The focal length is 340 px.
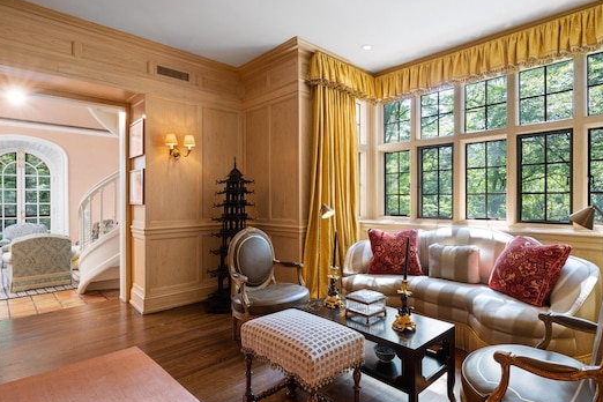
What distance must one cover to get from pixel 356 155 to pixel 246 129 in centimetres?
151

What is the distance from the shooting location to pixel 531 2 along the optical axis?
2.81 meters

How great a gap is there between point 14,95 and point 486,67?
15.8ft

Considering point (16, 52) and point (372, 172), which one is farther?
point (372, 172)

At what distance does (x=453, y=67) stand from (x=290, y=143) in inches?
79.6

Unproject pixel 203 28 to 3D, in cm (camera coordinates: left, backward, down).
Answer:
(96, -347, -172)

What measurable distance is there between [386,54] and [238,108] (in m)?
2.02

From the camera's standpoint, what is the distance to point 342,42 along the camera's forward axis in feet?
12.1

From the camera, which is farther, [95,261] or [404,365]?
[95,261]

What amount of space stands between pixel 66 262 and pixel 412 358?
18.1 feet

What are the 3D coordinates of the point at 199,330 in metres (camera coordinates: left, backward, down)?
(0.97, -3.39, 1.26)

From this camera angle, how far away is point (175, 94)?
4.08 meters

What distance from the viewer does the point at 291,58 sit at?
12.8 ft

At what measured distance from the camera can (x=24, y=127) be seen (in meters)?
7.73

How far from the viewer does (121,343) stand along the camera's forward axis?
10.4 ft

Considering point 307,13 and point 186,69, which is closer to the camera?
point 307,13

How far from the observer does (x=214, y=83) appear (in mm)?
4387

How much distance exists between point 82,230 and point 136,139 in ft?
7.36

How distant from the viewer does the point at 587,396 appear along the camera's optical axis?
4.32 ft

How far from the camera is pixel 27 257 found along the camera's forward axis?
5.13 meters

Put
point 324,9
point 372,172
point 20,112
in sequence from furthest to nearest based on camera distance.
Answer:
point 20,112
point 372,172
point 324,9

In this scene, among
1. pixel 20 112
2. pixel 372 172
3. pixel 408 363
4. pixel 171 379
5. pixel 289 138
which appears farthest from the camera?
pixel 20 112

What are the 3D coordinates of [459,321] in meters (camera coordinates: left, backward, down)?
(-1.34, -2.79, 1.02)
